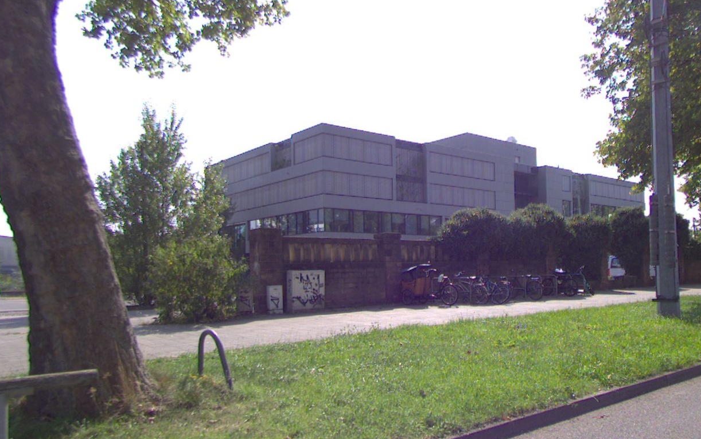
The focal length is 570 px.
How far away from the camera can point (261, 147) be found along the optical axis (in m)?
70.5

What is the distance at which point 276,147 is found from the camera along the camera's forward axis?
6797 centimetres

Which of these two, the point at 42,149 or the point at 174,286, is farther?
the point at 174,286

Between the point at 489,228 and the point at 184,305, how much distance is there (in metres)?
11.9

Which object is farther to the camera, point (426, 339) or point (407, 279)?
point (407, 279)

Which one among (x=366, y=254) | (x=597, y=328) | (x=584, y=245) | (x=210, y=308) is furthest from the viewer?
(x=584, y=245)

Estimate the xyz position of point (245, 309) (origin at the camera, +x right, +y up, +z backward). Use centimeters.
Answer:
(-286, -241, -1596)

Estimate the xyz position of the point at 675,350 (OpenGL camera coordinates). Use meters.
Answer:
(4.47, -1.73, -7.40)

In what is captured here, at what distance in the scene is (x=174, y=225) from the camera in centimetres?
2806

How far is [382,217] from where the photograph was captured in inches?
2513

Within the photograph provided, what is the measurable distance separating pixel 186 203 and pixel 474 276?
1597 centimetres

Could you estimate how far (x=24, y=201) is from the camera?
17.1 feet

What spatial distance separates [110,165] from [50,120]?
25854 mm

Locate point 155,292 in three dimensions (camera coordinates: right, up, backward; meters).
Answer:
(-4.94, -1.80, -14.95)

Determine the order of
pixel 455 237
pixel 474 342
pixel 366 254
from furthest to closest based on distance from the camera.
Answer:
pixel 455 237, pixel 366 254, pixel 474 342

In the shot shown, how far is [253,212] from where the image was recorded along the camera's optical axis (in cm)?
7185

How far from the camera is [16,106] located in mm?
5206

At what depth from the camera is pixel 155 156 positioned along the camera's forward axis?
27.8m

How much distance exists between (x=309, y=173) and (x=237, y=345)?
52.5 metres

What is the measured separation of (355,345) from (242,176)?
6749 cm

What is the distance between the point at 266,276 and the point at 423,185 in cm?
5329

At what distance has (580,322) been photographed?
10674mm

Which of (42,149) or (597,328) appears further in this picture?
(597,328)
